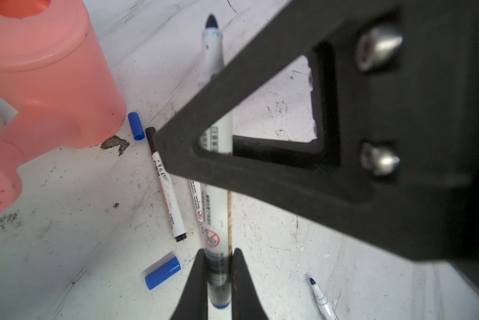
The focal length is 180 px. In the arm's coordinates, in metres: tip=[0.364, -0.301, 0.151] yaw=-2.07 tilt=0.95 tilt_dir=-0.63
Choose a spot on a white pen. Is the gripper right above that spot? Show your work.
White pen: at (323, 303)
Spot straight below the gripper: (219, 261)
Gap right in the image ≈ 0.146 m
Gap up in the image ≈ -0.044 m
Image right, in the arm's axes = (cos(yaw), sin(yaw)) = (cos(-2.07), sin(-2.07)) = (-0.479, -0.878)
Image up, in the arm's axes = (-sin(yaw), cos(yaw)) = (0.878, -0.479)
Move = gap right × image right + gap up × image up = 0.146 × (-0.479, -0.878) + (-0.044) × (0.878, -0.479) = (-0.109, -0.107) m
Target = tip + move = (0.364, -0.301) + (-0.109, -0.107) = (0.255, -0.408) m
Distance to move = √((-0.109)² + (-0.107)²) = 0.153 m
Lined up (within 0.02 m)? 0.153 ≥ 0.02, so no
